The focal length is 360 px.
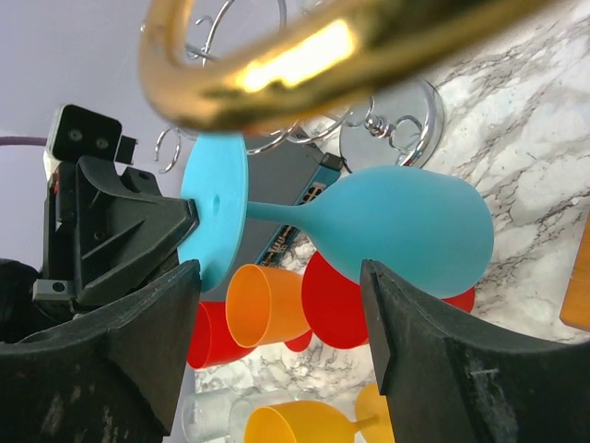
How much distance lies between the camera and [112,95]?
0.694 meters

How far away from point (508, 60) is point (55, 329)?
0.444m

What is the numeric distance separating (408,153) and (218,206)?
0.333 m

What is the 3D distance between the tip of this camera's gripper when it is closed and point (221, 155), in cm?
5.4

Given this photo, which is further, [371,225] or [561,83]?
[561,83]

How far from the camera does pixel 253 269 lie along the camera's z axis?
38.3 centimetres

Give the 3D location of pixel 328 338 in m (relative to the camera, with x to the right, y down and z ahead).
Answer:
(0.025, 0.091, 0.288)

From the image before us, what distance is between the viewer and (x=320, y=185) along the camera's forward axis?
1.723 feet

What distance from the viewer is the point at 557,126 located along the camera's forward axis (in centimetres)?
33.1

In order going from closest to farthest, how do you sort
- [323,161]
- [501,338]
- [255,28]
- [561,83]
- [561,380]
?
[561,380], [501,338], [561,83], [323,161], [255,28]

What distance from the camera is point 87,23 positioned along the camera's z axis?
0.548 meters

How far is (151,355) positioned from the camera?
100 mm

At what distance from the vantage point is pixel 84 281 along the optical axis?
191 mm

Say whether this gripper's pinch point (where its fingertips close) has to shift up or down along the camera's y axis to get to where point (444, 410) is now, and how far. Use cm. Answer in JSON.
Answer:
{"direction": "down", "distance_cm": 1.9}

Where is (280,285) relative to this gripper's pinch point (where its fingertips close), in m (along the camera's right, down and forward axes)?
(-0.011, 0.042, 0.213)

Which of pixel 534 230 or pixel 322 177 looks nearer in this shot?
pixel 534 230

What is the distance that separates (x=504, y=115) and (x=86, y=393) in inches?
16.36

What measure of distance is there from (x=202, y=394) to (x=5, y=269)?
406mm

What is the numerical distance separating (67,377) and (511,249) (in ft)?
1.230

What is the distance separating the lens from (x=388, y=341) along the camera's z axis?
11.6 centimetres

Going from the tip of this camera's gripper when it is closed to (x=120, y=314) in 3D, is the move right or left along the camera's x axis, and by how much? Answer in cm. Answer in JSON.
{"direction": "left", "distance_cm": 3.9}

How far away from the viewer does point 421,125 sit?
0.421m

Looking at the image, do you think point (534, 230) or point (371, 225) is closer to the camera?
point (371, 225)

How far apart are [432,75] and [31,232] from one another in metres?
0.769

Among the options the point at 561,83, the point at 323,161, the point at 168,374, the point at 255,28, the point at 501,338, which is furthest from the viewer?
the point at 255,28

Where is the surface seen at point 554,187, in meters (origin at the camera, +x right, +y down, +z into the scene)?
(0.234, -0.033, 0.325)

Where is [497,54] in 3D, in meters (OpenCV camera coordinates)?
(0.213, -0.180, 0.380)
